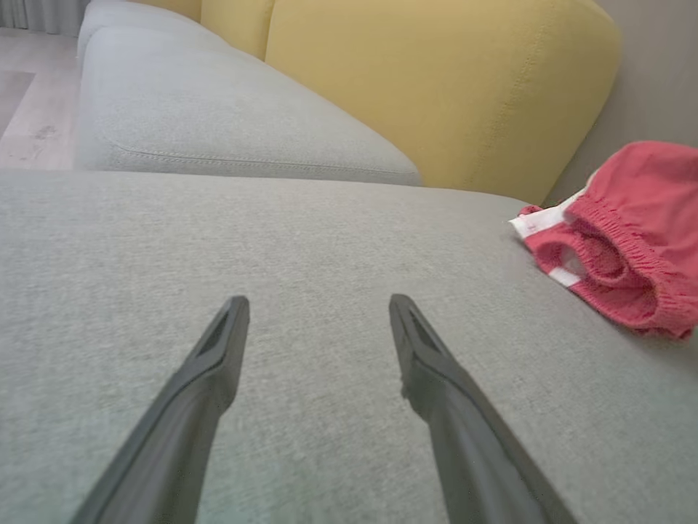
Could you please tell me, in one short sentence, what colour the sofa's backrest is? The sofa's backrest is yellow.
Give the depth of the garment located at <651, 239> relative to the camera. Somewhere near 285 mm.
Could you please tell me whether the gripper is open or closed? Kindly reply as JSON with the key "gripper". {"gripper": "open"}
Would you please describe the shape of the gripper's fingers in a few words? Long and narrow, tapering towards the tips.
